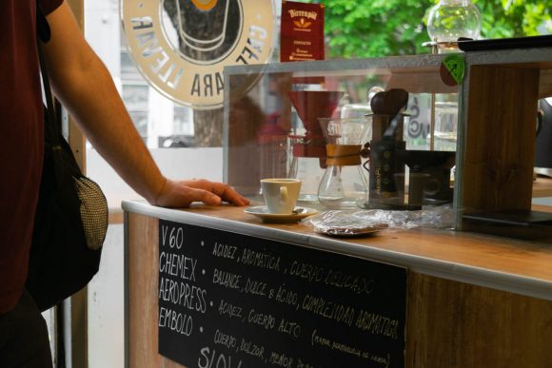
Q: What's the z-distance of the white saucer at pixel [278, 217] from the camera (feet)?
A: approximately 6.2 ft
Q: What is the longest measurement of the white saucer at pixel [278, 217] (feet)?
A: approximately 0.4 ft
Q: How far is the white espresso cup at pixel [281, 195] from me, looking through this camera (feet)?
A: approximately 6.3 ft
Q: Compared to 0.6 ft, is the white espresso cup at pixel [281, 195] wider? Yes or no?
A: no
